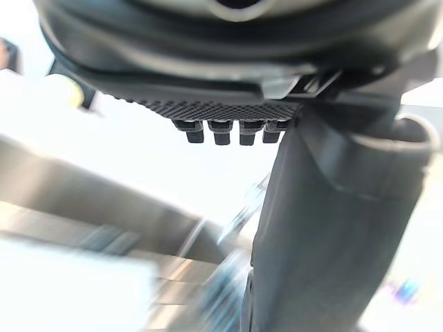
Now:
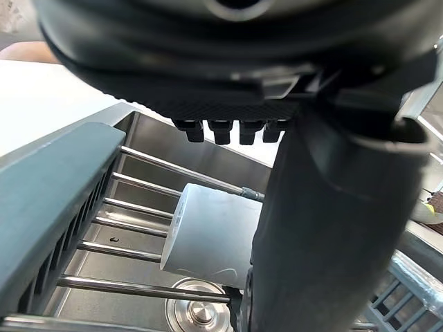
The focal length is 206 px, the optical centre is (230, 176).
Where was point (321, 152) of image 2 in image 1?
on the gripper
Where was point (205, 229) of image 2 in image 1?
out of view
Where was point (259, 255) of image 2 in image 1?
on the gripper
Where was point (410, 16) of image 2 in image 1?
on the gripper
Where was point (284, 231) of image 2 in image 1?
on the gripper
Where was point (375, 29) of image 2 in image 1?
on the gripper
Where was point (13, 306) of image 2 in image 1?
out of view
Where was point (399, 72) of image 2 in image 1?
on the gripper
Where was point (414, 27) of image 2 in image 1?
on the gripper
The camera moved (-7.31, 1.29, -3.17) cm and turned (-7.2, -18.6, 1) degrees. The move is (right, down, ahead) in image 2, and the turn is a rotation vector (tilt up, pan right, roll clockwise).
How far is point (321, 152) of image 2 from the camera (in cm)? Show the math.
In image 1: it moves with the camera, so can't triangulate
Depth ≈ 4.4 cm
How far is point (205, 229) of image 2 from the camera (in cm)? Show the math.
In image 1: out of view, so can't triangulate
Depth ≈ 13.2 cm
